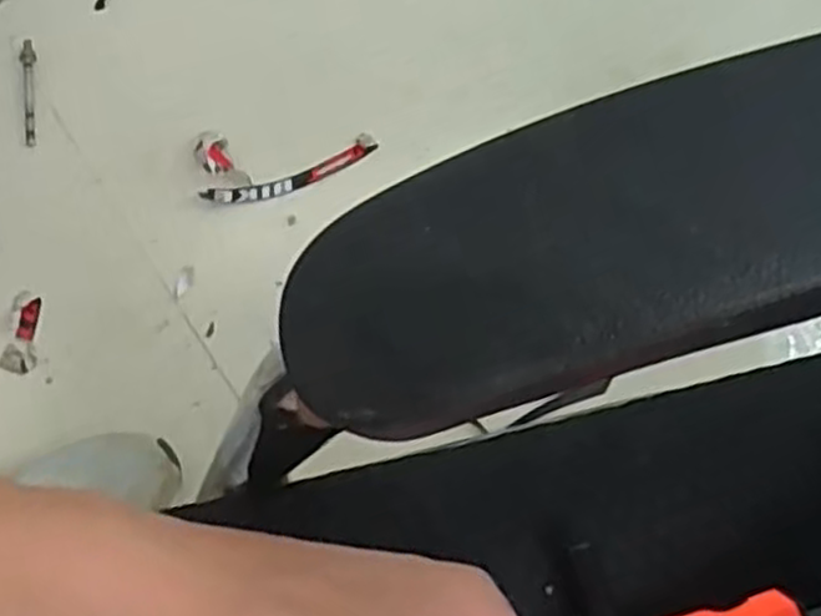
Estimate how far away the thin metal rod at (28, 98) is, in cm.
84.9
